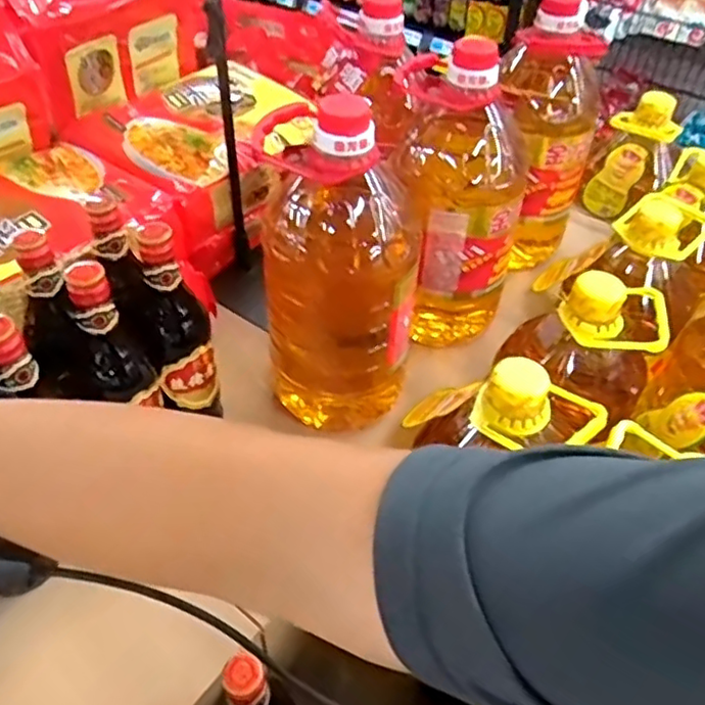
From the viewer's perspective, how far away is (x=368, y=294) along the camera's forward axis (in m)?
0.596

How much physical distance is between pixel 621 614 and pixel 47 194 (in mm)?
688

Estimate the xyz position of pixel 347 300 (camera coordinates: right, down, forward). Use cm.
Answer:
(-0.4, -4.8, 60.0)

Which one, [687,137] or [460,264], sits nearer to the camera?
[460,264]

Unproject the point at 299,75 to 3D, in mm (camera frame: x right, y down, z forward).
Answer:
(-78, -414, 968)

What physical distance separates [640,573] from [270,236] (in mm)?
490

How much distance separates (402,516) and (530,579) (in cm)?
4.9

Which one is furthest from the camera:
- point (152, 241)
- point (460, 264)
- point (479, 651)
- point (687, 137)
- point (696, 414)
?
point (687, 137)

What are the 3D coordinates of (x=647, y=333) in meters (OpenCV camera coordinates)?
(0.339, -0.022, 0.746)

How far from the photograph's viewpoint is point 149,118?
33.43 inches

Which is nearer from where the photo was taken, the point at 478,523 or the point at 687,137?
the point at 478,523

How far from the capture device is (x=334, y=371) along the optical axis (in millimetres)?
651

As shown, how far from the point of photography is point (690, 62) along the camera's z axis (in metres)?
1.741

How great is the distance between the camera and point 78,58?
0.799 m

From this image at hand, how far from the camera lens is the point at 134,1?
909 mm

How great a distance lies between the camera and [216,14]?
2.169 feet

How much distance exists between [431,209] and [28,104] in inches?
18.54

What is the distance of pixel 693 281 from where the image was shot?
34.09 inches

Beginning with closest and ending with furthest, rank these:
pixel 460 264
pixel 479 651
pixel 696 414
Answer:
pixel 479 651
pixel 696 414
pixel 460 264

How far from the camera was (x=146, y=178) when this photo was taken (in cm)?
76.0

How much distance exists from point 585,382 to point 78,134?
690mm

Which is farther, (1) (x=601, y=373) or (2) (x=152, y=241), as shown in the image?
(1) (x=601, y=373)
